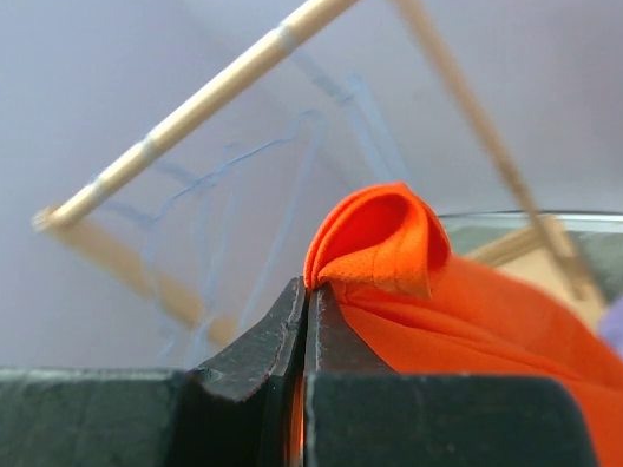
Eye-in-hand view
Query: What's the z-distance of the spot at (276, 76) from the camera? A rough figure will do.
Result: approximately 91cm
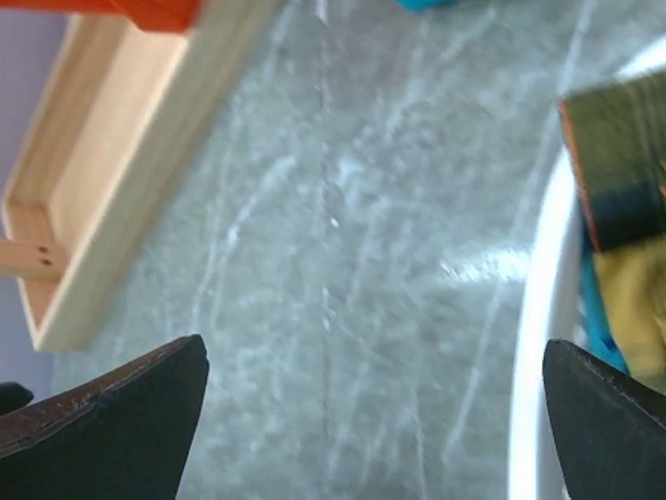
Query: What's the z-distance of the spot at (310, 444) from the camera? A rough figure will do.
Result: approximately 41cm
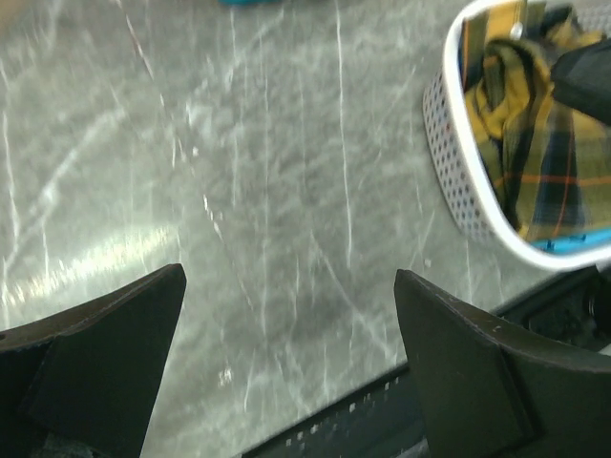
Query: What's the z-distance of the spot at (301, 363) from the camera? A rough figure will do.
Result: approximately 33cm
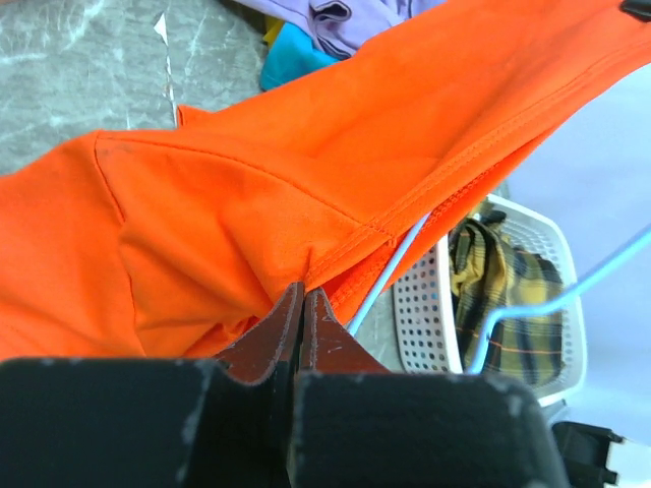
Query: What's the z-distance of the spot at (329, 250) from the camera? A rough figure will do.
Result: approximately 15cm
